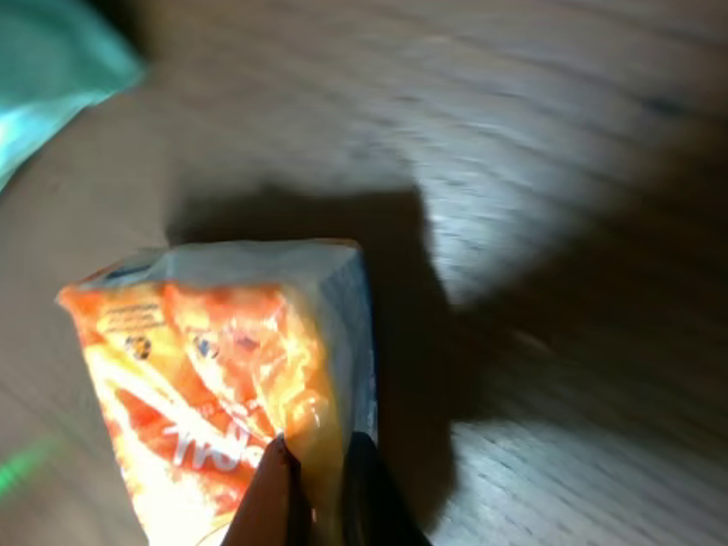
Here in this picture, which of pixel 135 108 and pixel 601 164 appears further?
pixel 135 108

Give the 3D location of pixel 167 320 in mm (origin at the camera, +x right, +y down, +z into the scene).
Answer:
(-33, 8, 91)

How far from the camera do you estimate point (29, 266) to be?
0.490 ft

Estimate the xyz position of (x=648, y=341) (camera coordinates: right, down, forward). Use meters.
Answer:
(0.037, 0.009, 0.076)

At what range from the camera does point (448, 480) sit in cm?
10.3

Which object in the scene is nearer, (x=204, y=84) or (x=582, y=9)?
(x=582, y=9)

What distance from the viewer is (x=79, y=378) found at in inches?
6.39

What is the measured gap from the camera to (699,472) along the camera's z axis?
79mm

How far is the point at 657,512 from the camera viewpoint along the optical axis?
85mm

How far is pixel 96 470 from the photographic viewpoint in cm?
18.3

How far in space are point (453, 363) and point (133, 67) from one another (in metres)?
0.077

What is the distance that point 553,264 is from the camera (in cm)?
7.7

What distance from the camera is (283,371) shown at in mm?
80

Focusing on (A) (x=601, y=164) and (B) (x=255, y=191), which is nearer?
(A) (x=601, y=164)

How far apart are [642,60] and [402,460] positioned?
0.077 metres

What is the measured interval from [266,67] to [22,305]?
125mm

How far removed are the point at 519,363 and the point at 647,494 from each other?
0.026 meters

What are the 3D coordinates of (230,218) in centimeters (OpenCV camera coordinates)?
(-2.6, -1.0, 10.3)

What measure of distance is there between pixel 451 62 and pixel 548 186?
2.0 centimetres

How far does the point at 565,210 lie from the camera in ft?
0.241

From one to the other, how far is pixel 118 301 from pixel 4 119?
3.8cm
